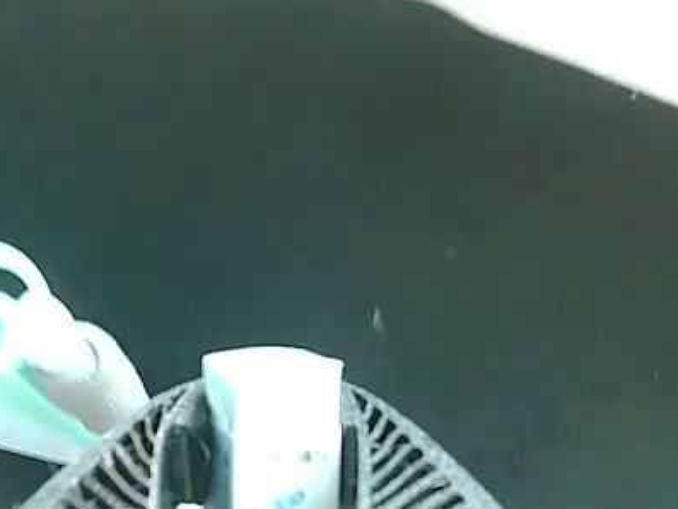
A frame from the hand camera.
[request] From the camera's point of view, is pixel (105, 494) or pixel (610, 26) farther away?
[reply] The farther one is pixel (610, 26).
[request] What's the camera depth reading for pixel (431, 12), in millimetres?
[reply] Looks like 528 millimetres.
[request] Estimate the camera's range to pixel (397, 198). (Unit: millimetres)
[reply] It's about 434 millimetres away.
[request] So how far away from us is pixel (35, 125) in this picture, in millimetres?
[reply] 487 millimetres.
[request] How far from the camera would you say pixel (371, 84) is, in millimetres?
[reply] The camera is 493 millimetres from pixel (371, 84).
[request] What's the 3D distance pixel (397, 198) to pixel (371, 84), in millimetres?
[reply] ~96 millimetres
